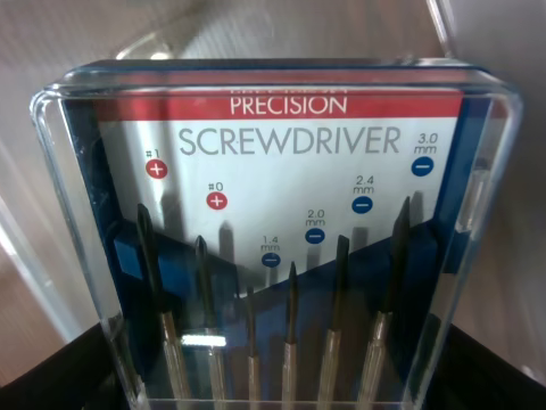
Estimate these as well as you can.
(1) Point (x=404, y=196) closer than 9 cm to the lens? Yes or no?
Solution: Yes.
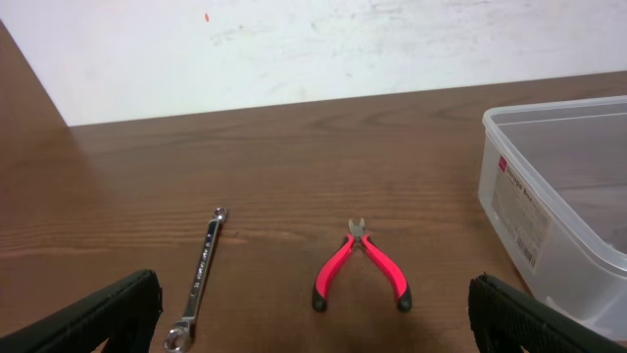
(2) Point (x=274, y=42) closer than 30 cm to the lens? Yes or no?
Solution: No.
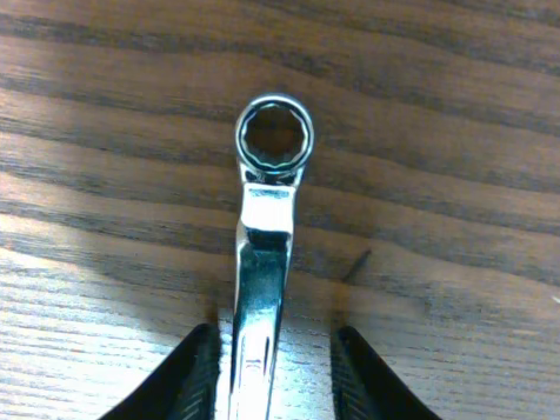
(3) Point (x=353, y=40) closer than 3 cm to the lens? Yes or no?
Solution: No.
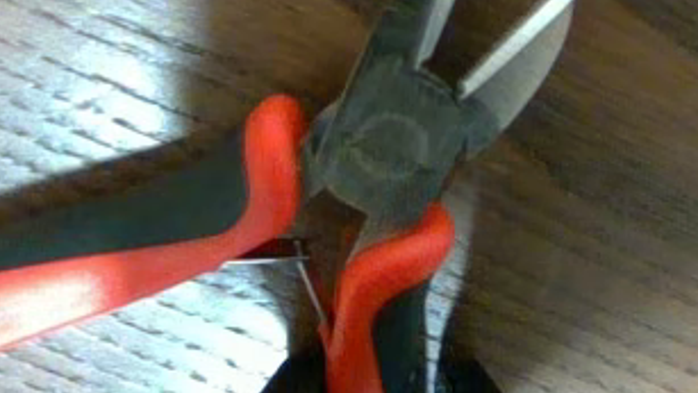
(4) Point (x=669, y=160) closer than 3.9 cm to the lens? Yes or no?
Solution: No.
